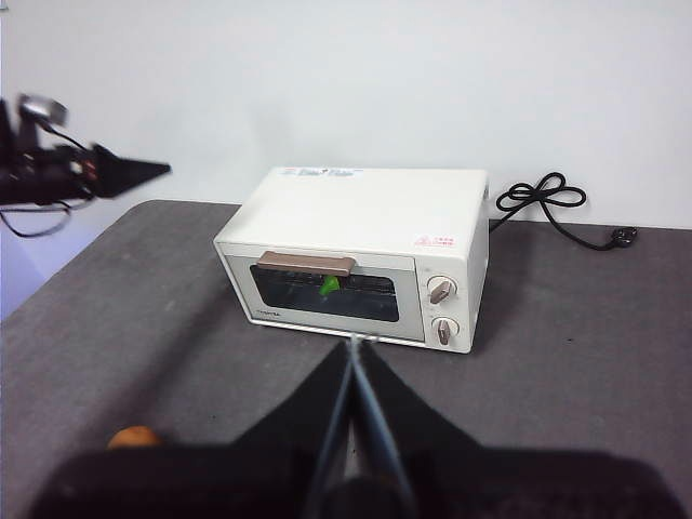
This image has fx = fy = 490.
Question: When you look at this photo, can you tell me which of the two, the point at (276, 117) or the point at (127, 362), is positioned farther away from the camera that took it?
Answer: point at (276, 117)

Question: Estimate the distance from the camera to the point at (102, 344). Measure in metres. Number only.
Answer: 0.841

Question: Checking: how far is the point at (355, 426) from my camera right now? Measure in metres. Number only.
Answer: 0.116

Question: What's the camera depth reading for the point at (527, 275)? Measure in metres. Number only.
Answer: 0.821

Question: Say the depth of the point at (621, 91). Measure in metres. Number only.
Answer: 0.744

